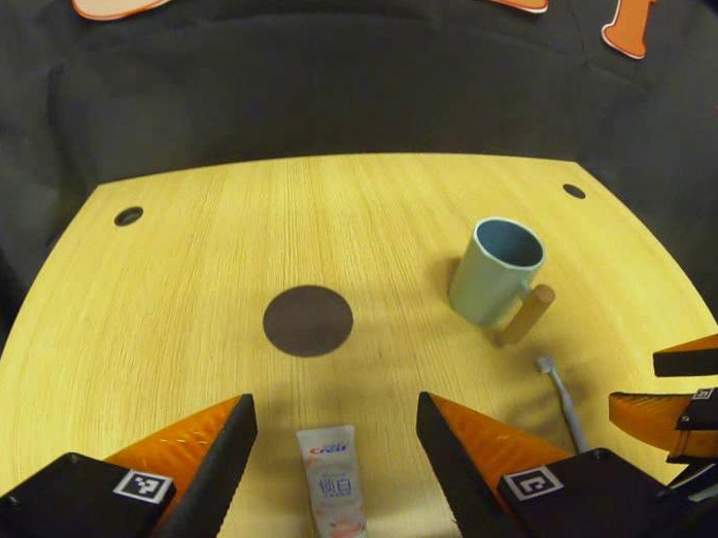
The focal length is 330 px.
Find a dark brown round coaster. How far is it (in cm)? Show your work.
Pixel: (308, 312)
Endpoints: (263, 321), (352, 321)
Apparent size = 352 - 263 = 89 px
Actual size ≈ 9.2 cm
Depth = focal length * actual size / apparent size = 330 * 9.2 / 89 = 34.1 cm
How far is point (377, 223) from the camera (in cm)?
44.4
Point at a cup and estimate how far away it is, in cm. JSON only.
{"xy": [501, 264], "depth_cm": 24.5}
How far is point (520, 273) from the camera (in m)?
0.242
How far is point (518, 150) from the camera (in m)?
0.562
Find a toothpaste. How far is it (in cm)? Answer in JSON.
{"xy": [327, 444], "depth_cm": 23.3}
